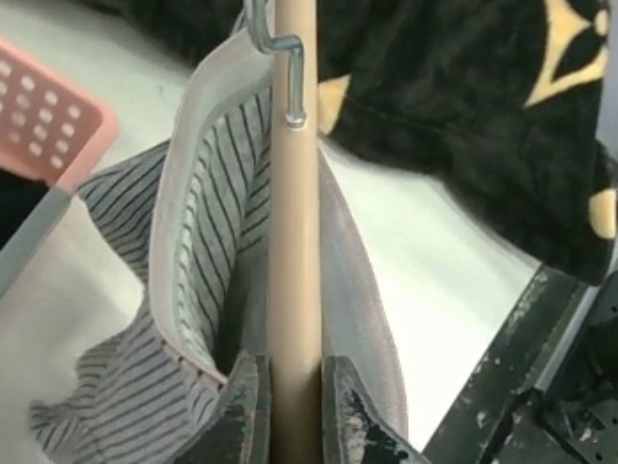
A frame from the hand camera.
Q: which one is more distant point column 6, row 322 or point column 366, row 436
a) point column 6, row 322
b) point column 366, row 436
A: a) point column 6, row 322
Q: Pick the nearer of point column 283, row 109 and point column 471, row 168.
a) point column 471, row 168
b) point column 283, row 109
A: b) point column 283, row 109
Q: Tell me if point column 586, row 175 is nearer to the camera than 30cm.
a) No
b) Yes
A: a) No
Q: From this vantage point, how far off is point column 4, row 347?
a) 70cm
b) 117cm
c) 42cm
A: c) 42cm
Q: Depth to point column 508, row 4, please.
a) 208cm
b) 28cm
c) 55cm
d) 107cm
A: c) 55cm
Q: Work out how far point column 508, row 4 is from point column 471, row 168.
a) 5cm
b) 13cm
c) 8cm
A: b) 13cm
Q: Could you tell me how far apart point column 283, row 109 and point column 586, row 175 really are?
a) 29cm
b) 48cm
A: b) 48cm
